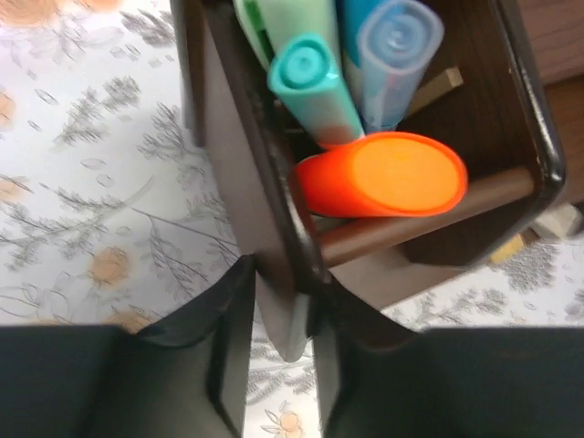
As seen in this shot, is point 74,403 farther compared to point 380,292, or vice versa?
point 380,292

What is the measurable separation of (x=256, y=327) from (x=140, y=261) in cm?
7.6

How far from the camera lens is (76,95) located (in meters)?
0.201

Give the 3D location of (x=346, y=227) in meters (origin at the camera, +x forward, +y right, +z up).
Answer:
(0.104, 0.018, -0.002)

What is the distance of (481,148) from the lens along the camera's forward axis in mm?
118

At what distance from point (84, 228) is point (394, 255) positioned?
17.0 cm

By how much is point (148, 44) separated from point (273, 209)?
0.172m

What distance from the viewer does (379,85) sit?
97mm

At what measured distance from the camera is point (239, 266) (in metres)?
0.128

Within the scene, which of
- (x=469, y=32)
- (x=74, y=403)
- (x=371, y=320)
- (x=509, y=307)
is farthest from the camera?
(x=509, y=307)

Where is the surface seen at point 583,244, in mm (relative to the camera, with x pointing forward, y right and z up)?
(261, 221, -16)

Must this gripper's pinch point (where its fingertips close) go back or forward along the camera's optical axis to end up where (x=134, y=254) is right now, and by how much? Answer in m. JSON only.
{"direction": "forward", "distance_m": 0.049}

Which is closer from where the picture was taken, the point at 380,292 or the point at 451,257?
the point at 451,257

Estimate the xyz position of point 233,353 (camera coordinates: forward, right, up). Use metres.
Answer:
(0.086, -0.012, -0.031)

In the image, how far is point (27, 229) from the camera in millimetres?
189

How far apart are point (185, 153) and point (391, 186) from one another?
0.148 meters

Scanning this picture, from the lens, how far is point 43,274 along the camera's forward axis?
0.188 metres

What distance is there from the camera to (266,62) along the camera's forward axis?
0.329 ft

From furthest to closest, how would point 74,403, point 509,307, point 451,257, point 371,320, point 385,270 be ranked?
1. point 509,307
2. point 385,270
3. point 451,257
4. point 371,320
5. point 74,403

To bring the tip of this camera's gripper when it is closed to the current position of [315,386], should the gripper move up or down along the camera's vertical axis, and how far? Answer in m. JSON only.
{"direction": "down", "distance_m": 0.079}

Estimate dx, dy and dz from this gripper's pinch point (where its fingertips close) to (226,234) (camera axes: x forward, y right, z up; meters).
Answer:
(0.061, -0.033, 0.011)

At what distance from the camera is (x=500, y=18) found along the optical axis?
0.332 feet

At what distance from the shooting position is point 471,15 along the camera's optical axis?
0.107 metres

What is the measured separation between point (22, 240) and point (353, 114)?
0.610 feet

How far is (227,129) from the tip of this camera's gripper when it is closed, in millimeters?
59

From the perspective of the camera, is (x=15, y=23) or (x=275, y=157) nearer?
(x=275, y=157)

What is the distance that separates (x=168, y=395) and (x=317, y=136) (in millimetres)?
77
